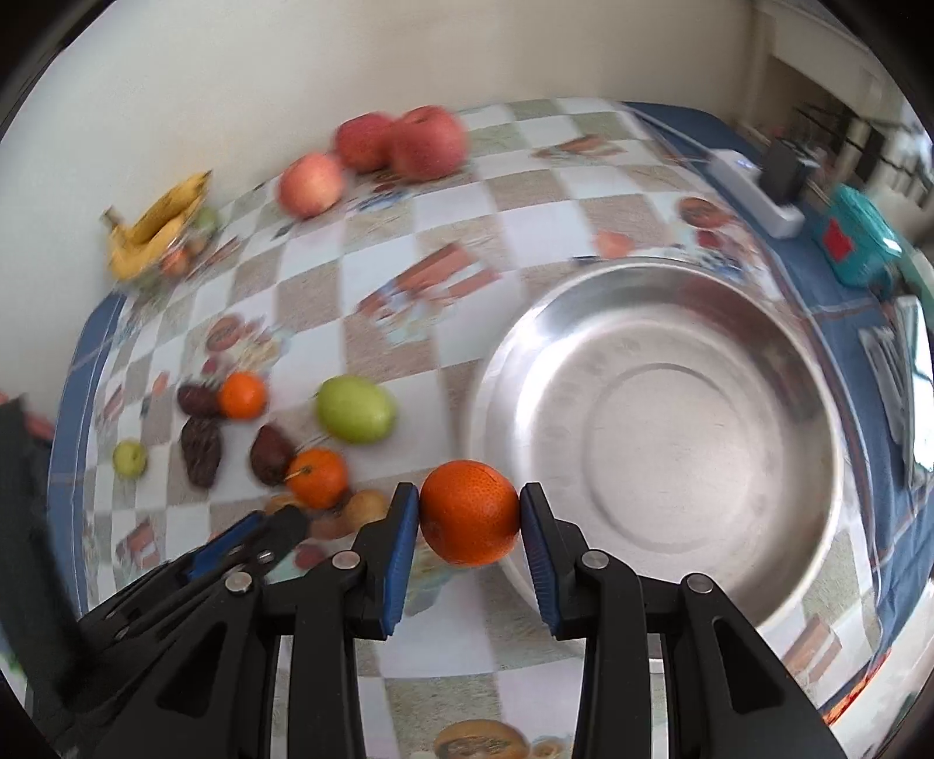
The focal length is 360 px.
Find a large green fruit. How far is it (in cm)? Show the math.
Position in the image: (355, 409)
Edge pixels: (345, 440), (365, 378)
Size in the image = √((365 - 345)² + (440 - 378)²) = 65 px
Actual size ≈ 3.5 cm
Depth = focal length · actual size / size in the image = 360 · 3.5 / 65 = 19.4 cm
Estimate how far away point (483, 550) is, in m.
0.11
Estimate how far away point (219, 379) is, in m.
0.25
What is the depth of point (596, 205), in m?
0.24
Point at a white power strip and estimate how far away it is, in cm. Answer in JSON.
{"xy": [731, 167], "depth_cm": 22.2}
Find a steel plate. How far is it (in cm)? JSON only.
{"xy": [669, 417], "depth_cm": 18.1}
